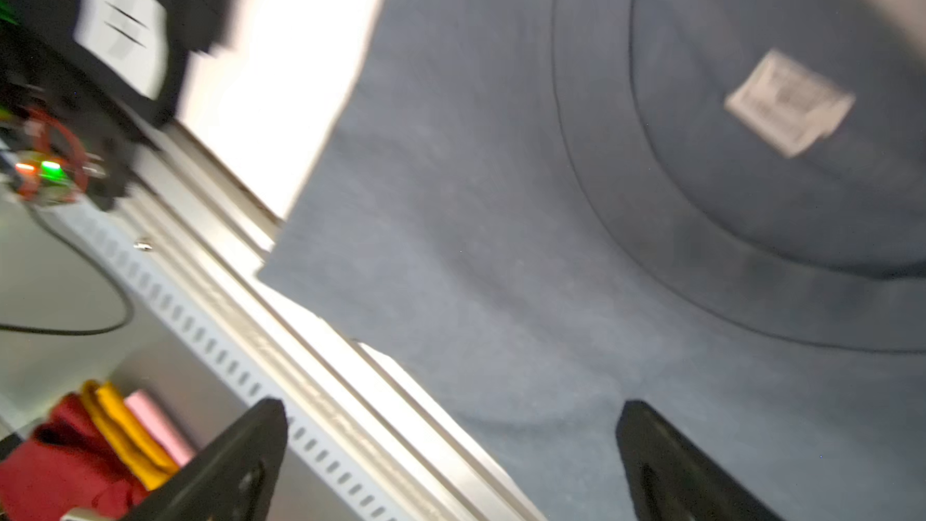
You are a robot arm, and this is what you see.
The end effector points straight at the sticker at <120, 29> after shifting 163 mm left and 89 mm up.
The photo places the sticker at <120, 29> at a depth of 174 mm.
